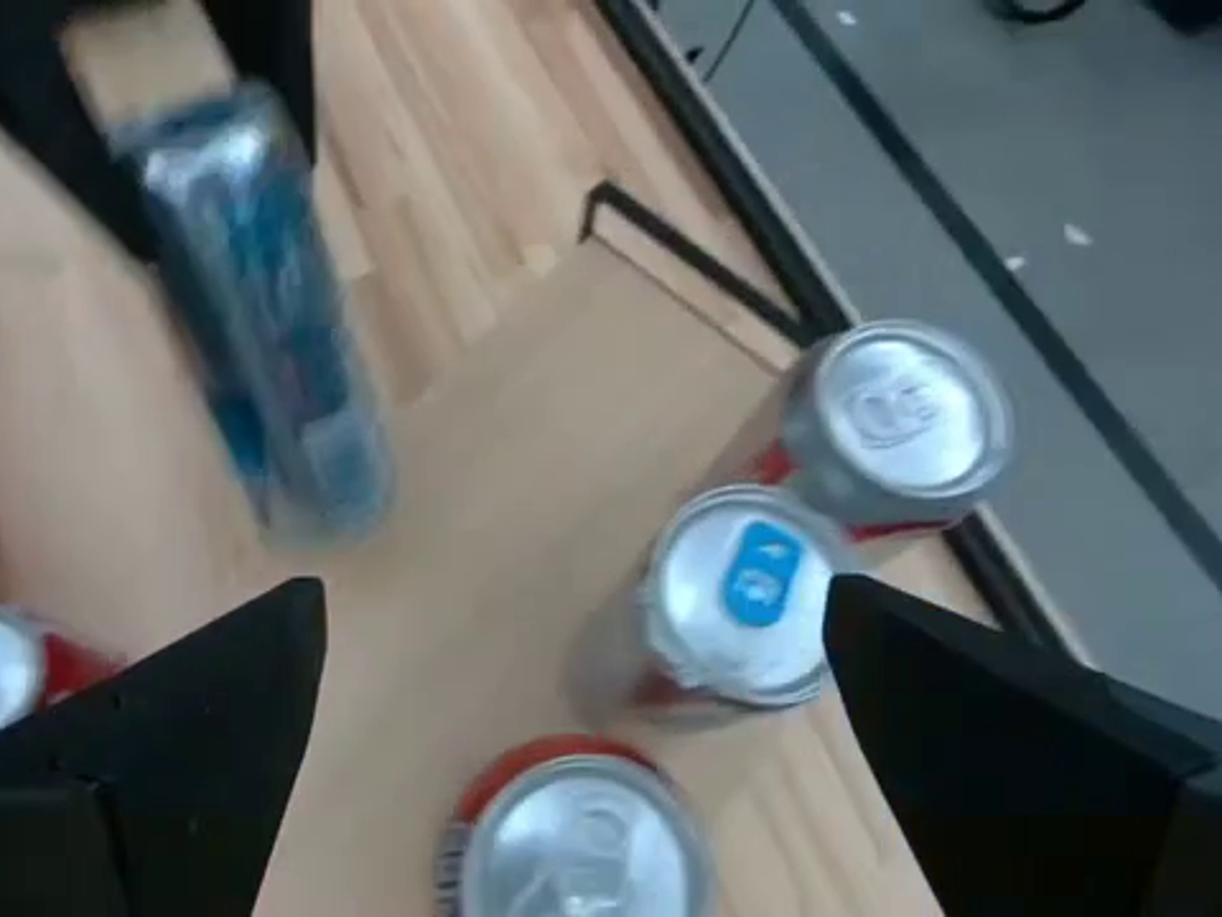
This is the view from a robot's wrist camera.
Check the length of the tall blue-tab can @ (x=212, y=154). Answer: About 13.6 centimeters, I think.
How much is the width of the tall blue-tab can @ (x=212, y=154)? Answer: The tall blue-tab can @ (x=212, y=154): about 4.4 centimeters.
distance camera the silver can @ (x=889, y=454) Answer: Looks like 21.9 centimeters.
